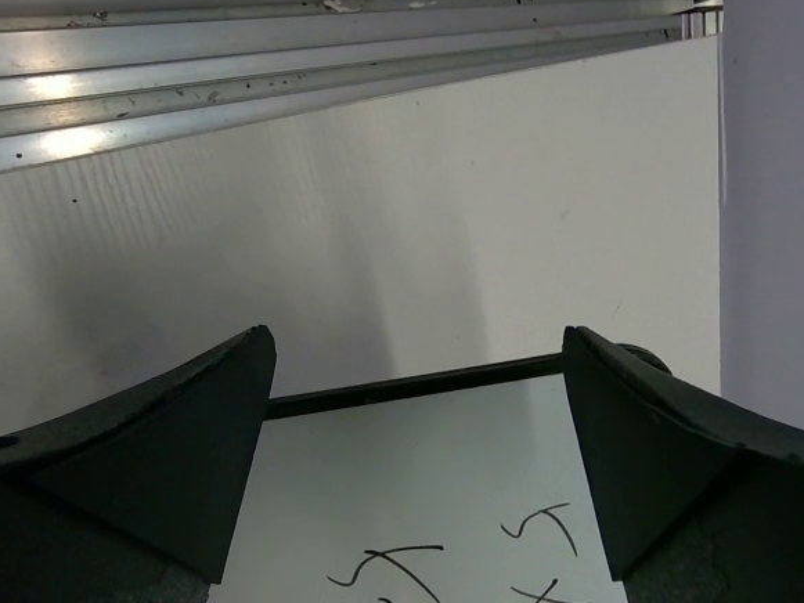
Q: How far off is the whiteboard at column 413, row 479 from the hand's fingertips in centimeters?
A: 6.1
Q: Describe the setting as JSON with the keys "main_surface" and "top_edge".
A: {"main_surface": "pale, smooth panel", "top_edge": "shiny metal rails with specks of dirt"}
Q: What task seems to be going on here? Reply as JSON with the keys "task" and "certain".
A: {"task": "possibly wiping or writing on a white surface with dark pen marks", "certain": false}
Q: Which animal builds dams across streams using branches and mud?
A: The beaver
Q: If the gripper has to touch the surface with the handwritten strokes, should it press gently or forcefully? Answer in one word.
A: Gently
